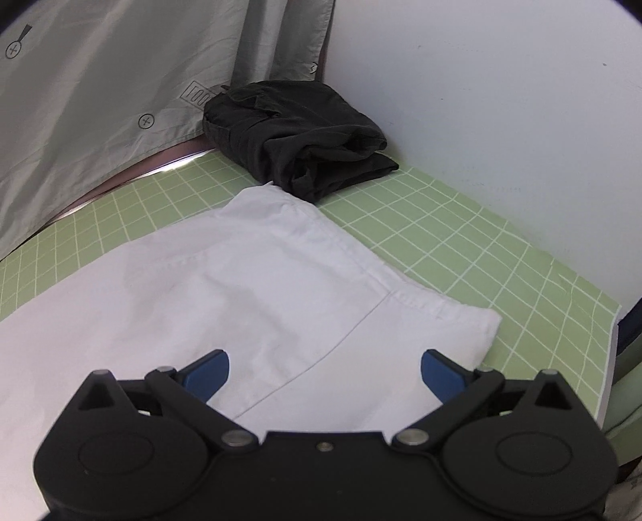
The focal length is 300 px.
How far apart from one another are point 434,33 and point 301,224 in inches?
13.98

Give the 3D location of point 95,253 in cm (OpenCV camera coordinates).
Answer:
(-28.3, -2.8, 28.8)

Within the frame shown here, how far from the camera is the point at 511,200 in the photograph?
364 mm

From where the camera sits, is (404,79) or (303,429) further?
(404,79)

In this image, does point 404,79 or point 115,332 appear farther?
point 404,79

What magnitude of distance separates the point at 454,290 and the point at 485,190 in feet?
0.674

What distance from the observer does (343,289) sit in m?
0.271

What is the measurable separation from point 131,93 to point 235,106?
0.585ft

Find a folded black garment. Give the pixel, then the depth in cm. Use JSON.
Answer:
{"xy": [297, 136], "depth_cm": 31.7}

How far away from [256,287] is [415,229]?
0.209m

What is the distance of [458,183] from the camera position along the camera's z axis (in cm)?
42.3

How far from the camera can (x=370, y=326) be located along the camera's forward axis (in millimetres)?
251

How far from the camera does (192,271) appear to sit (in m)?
0.267

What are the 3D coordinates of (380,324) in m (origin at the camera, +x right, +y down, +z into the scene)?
(0.046, 0.041, 0.252)

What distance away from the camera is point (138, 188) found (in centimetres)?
39.1

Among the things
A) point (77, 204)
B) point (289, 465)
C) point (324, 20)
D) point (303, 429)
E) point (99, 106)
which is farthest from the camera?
point (324, 20)

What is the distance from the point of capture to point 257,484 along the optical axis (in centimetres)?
4.2

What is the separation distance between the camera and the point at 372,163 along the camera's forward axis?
0.420 metres
